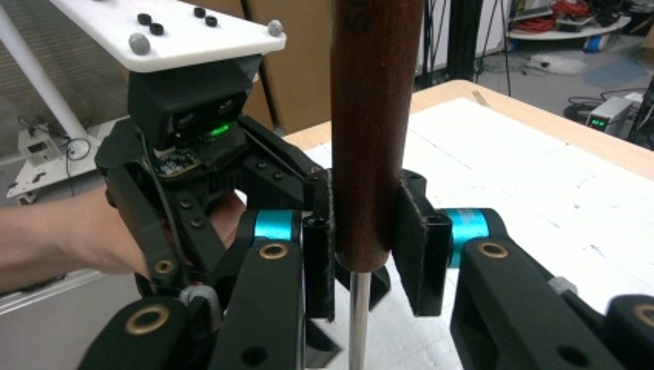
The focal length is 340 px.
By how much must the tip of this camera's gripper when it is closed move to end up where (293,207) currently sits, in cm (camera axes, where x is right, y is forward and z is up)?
(-2.6, 5.8, -0.5)

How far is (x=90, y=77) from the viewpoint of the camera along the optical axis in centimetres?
214.3

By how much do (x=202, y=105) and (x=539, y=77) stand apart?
2.504 m

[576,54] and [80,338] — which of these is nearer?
[80,338]

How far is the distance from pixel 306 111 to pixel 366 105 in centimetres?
187.1

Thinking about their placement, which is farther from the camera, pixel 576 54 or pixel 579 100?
pixel 576 54

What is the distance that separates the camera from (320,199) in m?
0.086

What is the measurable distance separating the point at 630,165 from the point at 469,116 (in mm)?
201

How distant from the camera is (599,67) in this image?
2.096 meters

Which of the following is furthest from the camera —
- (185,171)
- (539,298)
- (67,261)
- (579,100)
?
(579,100)

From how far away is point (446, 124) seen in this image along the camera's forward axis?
50.6 centimetres

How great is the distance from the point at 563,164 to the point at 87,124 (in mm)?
2683

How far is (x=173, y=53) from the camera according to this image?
12.8 centimetres

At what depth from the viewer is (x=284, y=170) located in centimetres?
17.9

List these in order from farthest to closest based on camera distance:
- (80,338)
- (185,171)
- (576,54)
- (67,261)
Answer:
1. (576,54)
2. (80,338)
3. (67,261)
4. (185,171)

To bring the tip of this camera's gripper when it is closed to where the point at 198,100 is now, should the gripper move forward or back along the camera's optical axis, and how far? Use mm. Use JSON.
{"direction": "forward", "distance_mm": 28}

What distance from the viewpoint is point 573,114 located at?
168.3cm

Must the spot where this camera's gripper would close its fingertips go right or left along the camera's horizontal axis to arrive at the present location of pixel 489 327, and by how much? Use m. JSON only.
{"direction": "right", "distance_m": 0.019}

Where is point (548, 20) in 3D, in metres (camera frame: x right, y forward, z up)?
(1.584, 2.384, 1.173)

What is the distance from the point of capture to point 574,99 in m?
1.834

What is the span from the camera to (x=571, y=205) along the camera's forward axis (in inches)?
13.31

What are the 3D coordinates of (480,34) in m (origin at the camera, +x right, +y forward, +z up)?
(1.000, 2.179, 0.979)

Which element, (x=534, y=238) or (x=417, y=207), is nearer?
(x=417, y=207)

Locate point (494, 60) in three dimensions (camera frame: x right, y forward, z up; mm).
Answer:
(1213, 2424, 897)

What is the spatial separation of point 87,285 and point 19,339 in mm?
226

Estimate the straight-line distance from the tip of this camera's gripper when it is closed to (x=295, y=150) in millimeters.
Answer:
81

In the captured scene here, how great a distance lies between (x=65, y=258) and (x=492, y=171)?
0.417 meters
